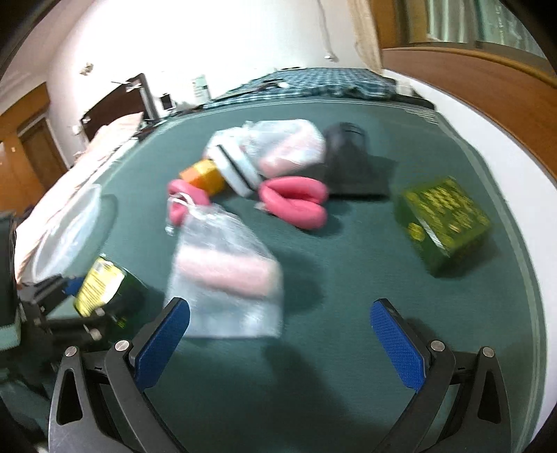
<question>Ignore everything else; how wide is the pink roll at column 292, row 199?</question>
<answer>4.9 cm</answer>
